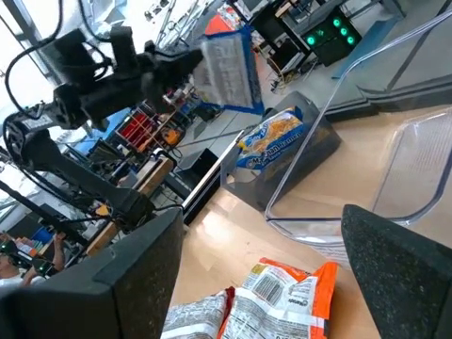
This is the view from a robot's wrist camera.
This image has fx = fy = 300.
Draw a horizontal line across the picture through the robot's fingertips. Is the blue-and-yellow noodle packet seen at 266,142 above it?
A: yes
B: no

A

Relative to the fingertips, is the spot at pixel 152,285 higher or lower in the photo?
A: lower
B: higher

A

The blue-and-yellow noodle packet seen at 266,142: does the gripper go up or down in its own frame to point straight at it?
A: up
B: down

B

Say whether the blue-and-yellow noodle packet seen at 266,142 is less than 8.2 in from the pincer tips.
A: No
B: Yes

A

